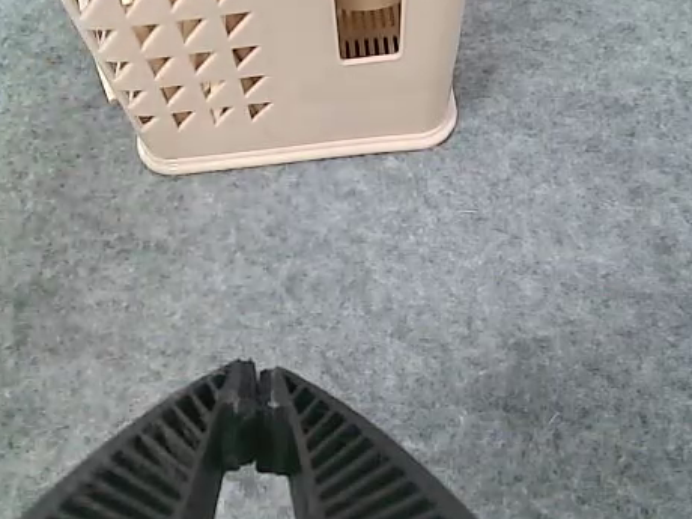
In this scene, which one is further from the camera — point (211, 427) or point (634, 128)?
point (634, 128)

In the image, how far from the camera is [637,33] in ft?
1.053

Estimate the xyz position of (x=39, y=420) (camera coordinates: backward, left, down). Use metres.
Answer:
(-0.255, 0.117, 0.062)

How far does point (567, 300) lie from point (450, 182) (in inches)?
2.70

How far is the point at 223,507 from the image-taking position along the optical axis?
233mm

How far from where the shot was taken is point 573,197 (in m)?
0.284

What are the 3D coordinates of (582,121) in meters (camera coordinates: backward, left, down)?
(-0.301, -0.102, -0.060)

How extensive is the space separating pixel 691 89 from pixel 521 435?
173 mm

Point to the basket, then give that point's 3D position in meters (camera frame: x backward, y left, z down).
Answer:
[298,62], at (-0.251, 0.018, -0.073)

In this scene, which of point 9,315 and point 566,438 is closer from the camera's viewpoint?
point 566,438

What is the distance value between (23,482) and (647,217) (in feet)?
0.854

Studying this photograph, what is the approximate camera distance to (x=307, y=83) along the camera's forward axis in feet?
0.859

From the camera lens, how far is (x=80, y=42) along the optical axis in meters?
0.346

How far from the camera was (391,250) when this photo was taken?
27.9 cm

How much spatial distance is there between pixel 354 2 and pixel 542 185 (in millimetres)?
111

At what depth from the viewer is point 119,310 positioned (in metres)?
0.274

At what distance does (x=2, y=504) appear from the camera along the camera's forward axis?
0.241 m

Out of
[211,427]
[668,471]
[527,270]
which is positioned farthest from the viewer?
[527,270]
